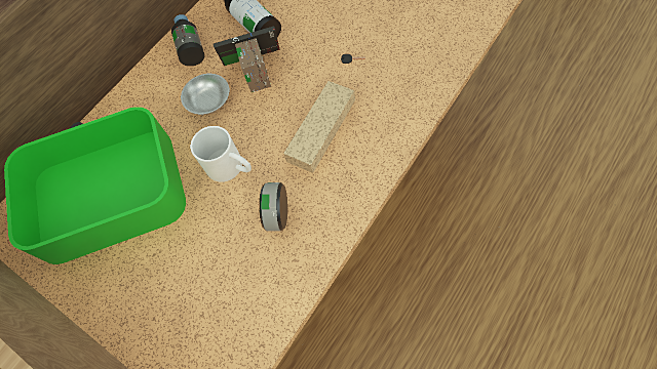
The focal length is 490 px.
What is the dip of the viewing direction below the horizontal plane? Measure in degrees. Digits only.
64
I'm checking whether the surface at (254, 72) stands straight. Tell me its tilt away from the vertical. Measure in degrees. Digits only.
0
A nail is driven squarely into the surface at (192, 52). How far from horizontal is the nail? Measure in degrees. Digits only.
2
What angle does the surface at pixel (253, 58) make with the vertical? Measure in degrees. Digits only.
89
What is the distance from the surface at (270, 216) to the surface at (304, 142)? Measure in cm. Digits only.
17.2
